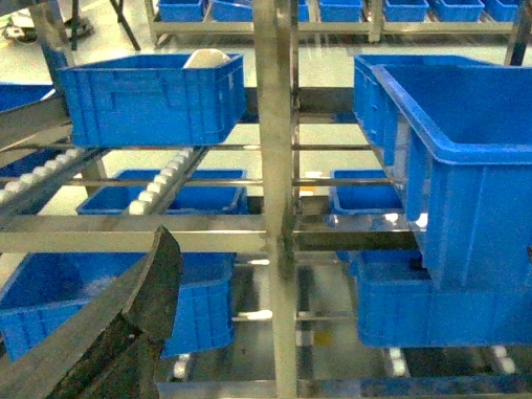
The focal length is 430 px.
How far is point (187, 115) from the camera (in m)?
0.88
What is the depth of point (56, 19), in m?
1.14
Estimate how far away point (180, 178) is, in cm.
80.9
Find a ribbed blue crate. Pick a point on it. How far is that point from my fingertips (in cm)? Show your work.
Where the fingertips would meet: pixel (362, 252), depth ~ 10.0 cm
Ribbed blue crate: pixel (138, 100), depth ~ 85.8 cm
Forward = object depth - fingertip depth = 85.8 - 10.0 = 75.8 cm
Right of the fingertips ~ -38.7 cm
Down from the fingertips ~ -13.8 cm
Distance = sqrt(forward**2 + right**2 + down**2) = sqrt(75.8**2 + (-38.7)**2 + (-13.8)**2) = 86.2 cm
